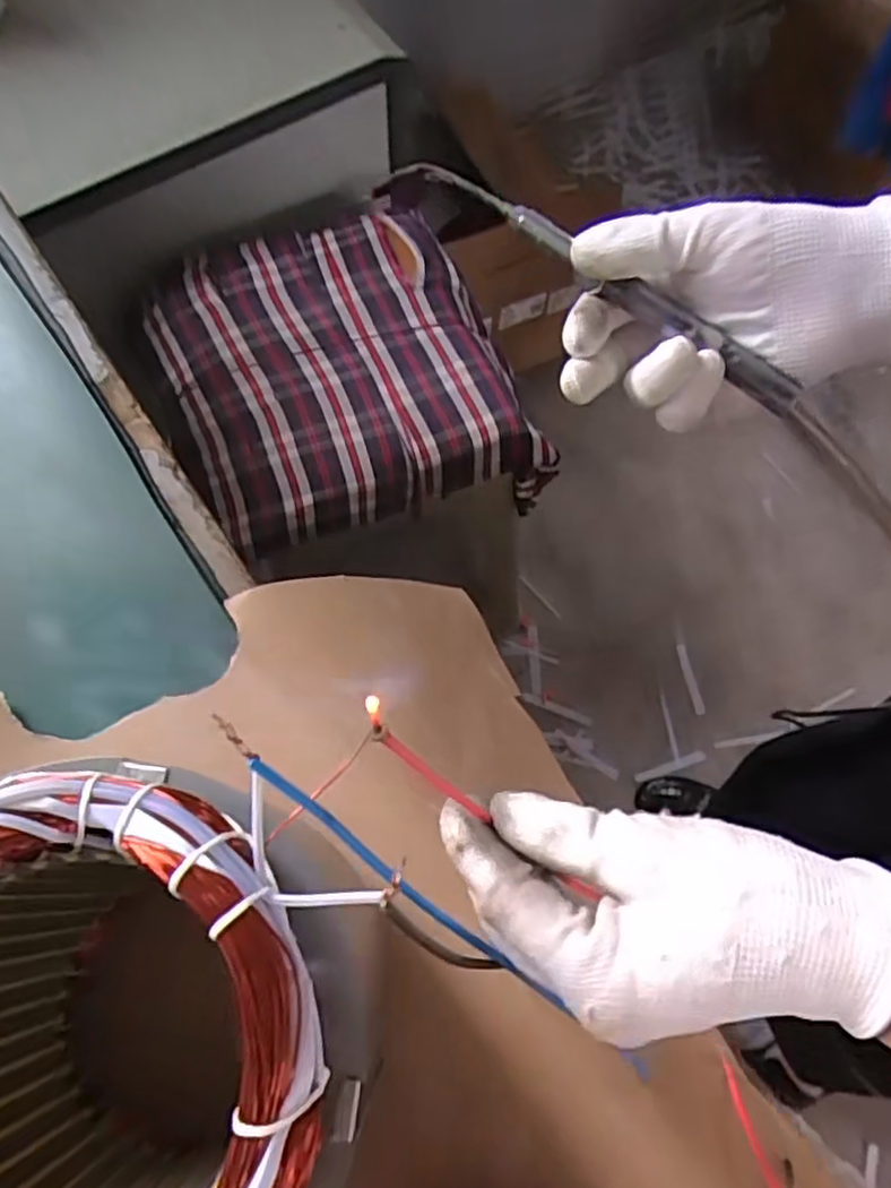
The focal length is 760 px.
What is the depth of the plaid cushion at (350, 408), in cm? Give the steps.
Edge pixels: (174, 435), (503, 358)
True size ~ 34.3 cm
Size in the image = sqrt((503 - 174)**2 + (435 - 358)**2) = 338 px
Distance from the camera = focal length * true size / size in the image = 760 * 34.3 / 338 = 77.1 cm
